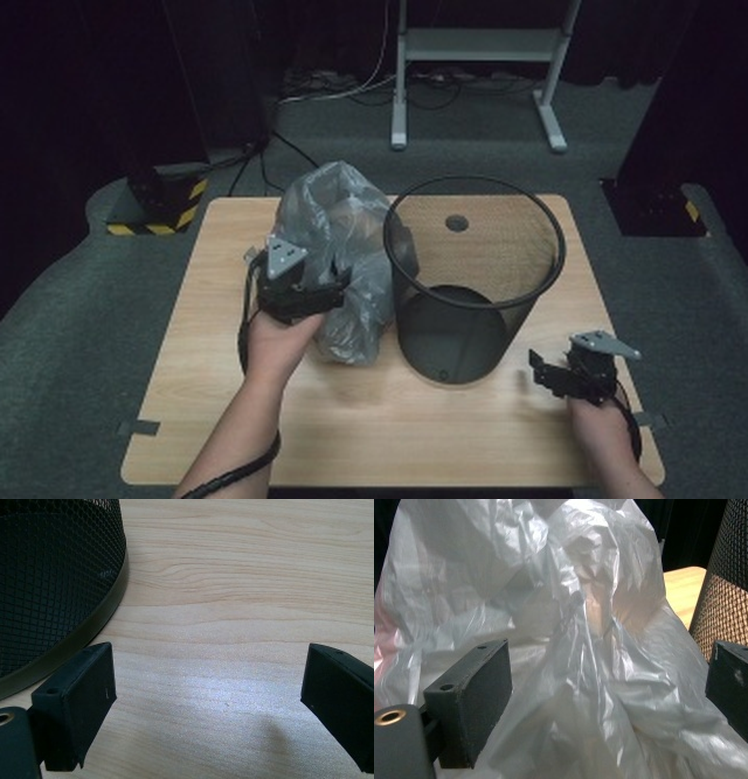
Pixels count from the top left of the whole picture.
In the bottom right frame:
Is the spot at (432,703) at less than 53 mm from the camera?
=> nope
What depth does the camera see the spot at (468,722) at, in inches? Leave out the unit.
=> 2.8
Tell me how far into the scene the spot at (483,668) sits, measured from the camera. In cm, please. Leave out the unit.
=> 8.1
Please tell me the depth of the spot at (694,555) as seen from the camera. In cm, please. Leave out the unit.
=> 139.2
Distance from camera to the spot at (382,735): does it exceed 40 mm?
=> yep
